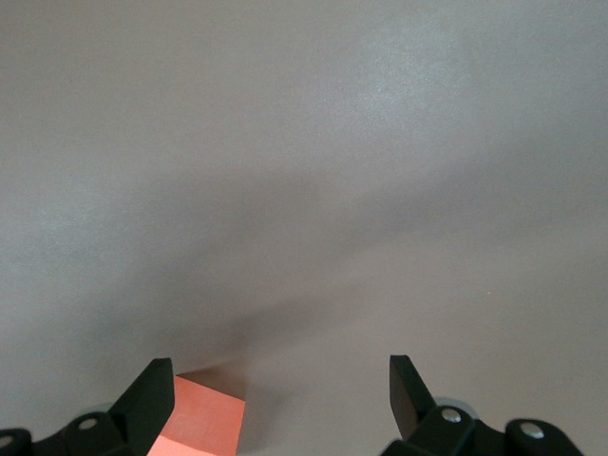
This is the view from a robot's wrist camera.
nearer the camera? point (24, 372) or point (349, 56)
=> point (349, 56)
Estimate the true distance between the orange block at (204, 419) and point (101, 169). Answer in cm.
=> 19.5
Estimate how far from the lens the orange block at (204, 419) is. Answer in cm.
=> 26.8
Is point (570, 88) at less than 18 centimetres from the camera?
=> no
